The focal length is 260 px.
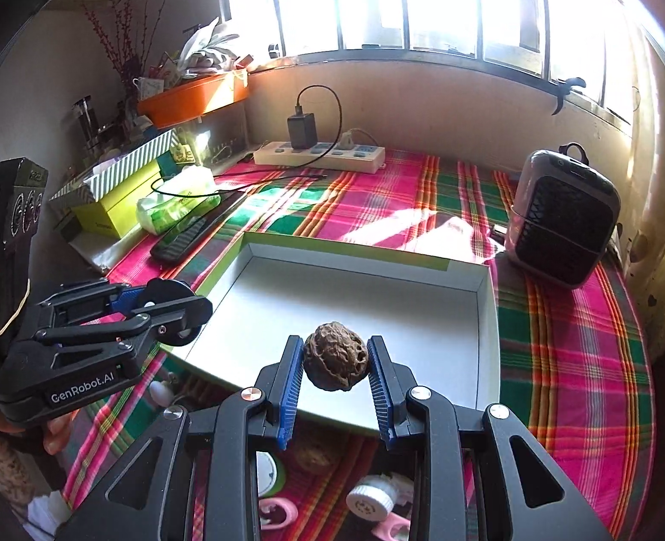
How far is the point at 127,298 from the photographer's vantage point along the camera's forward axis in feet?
0.428

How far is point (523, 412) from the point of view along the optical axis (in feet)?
0.457

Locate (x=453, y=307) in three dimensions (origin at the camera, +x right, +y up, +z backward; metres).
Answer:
(0.106, -0.032, -0.213)

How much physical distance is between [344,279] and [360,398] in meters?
0.112

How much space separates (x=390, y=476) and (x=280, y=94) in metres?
0.671

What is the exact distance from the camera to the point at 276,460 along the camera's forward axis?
0.137 m

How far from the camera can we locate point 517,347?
0.179m

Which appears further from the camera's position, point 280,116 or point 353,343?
point 280,116

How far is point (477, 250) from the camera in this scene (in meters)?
0.267

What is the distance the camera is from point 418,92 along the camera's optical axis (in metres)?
0.404

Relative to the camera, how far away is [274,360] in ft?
0.641

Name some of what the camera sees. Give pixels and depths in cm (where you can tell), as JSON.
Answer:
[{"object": "plaid cloth", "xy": [570, 353]}, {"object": "small dark heater", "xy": [561, 216]}, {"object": "yellow box", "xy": [116, 203], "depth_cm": 34.0}, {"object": "white cap", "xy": [370, 502], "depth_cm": 9.9}, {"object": "brown walnut", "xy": [336, 361], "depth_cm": 10.0}]

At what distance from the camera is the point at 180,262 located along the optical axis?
0.966 ft

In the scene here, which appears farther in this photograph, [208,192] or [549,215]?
[208,192]

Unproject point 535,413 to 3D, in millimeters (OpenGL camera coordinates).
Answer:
(157, -109, -135)

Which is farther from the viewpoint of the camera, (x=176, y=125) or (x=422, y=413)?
(x=176, y=125)

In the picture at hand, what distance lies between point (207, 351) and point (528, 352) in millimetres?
279

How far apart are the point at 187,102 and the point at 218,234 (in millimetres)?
315
